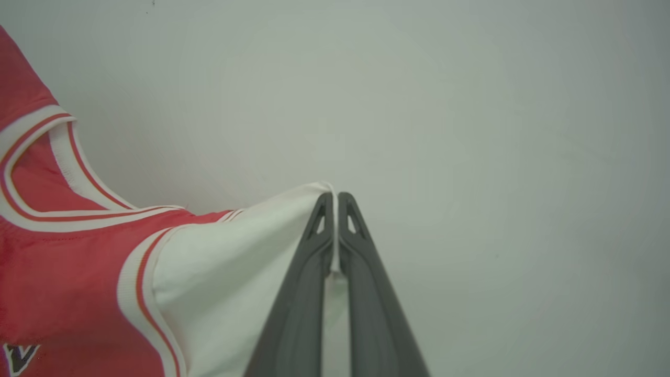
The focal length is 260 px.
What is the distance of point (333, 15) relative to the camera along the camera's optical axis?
1.049ft

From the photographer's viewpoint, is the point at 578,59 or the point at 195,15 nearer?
the point at 578,59

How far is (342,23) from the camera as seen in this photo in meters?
0.320

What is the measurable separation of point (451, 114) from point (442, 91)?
31 mm

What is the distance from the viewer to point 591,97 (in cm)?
29.4

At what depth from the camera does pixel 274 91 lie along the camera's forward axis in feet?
1.161

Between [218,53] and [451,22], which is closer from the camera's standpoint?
[451,22]

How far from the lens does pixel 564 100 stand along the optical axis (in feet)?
0.985

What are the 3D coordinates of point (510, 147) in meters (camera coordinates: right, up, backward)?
(0.228, 0.049, -0.324)

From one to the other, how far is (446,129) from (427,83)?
64 mm

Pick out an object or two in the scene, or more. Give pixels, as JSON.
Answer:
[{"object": "garment", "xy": [78, 272]}]

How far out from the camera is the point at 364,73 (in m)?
0.331

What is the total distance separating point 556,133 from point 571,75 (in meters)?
0.069

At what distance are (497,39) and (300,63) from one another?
0.807ft

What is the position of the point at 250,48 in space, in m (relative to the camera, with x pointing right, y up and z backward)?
(-0.111, 0.183, -0.340)

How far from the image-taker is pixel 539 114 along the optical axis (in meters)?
0.309

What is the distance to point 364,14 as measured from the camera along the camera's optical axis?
315 millimetres
